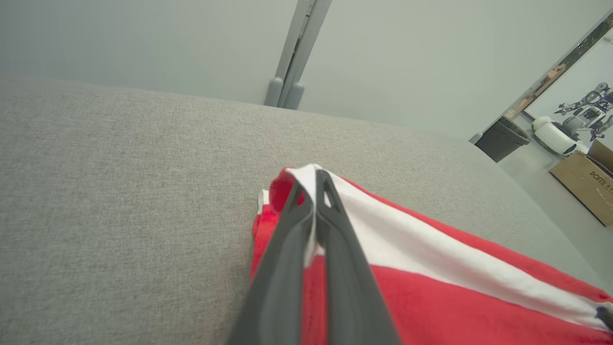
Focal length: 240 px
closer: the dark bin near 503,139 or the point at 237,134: The point at 237,134.
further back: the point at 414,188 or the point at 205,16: The point at 205,16.
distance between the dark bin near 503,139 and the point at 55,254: 148.2cm.
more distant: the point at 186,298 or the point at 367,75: The point at 367,75.
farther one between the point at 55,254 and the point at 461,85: The point at 461,85.
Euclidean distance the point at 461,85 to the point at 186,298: 106.7cm.
